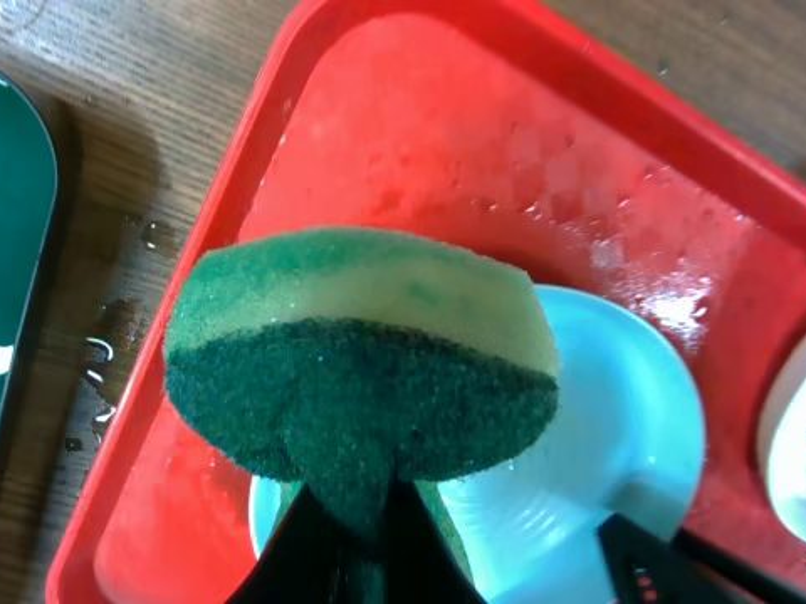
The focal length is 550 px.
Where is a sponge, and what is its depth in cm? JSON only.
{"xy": [358, 346], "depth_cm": 7.4}
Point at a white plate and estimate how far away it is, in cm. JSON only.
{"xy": [613, 460], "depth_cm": 24.0}
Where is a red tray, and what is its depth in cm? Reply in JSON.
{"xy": [449, 123], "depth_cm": 18.3}
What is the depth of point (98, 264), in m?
0.186
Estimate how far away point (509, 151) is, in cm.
18.9
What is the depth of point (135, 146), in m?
0.175
